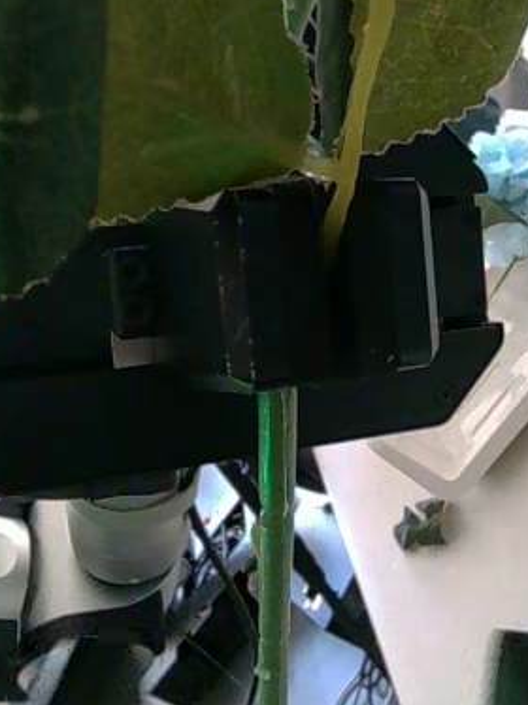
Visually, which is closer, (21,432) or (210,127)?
(210,127)

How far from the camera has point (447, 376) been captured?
0.146 m

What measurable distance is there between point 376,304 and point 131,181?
28mm

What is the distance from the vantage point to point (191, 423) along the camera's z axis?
13.6cm

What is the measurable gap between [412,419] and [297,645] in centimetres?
230.8

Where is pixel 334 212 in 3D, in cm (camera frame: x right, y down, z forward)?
(0.7, -1.5, 7.6)

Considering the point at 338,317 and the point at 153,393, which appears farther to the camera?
the point at 153,393

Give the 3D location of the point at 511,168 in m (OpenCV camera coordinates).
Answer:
(0.246, -0.182, 0.711)

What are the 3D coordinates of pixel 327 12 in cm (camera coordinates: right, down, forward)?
(0.6, -3.4, 7.1)

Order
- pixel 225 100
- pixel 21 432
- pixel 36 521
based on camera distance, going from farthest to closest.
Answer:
1. pixel 36 521
2. pixel 21 432
3. pixel 225 100

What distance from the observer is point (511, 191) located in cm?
71.6

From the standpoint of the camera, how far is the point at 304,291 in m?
0.075

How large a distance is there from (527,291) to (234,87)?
79.8cm

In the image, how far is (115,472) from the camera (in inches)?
5.27

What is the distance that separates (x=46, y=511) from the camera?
0.488 meters

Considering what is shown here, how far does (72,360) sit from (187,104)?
75 millimetres

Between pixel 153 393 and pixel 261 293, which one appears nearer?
pixel 261 293

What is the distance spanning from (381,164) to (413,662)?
2.072 ft

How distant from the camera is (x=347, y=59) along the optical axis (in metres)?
0.071

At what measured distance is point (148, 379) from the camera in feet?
0.428

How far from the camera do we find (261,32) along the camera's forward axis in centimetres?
6.4

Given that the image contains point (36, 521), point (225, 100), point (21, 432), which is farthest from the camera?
point (36, 521)
